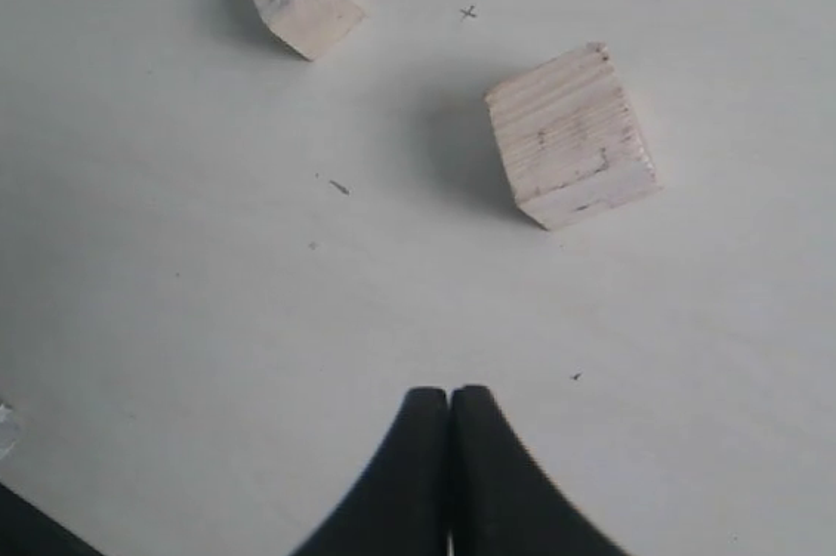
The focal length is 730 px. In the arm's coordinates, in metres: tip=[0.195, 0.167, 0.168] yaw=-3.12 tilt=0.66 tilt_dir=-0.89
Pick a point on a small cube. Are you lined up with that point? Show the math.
Small cube: at (576, 160)
Spot straight below the gripper: (637, 391)
Offset right in the picture: about -0.013 m
Offset up in the picture: about 0.085 m
Picture right, in the arm's axes = (cos(yaw), sin(yaw)) = (cos(-3.12), sin(-3.12)) = (-1.000, -0.022)
Picture up, in the arm's axes = (-sin(yaw), cos(yaw)) = (0.022, -1.000)
Move = offset right * picture right + offset up * picture up = -0.013 * (-1.000, -0.022) + 0.085 * (0.022, -1.000) = (0.015, -0.085) m
Target = tip + move = (0.195, 0.167) + (0.015, -0.085) = (0.210, 0.082) m
Length of the move = sqrt(0.015^2 + (-0.085)^2) = 0.086 m
Lined up (within 0.02 m)? 0.086 >= 0.02, so no
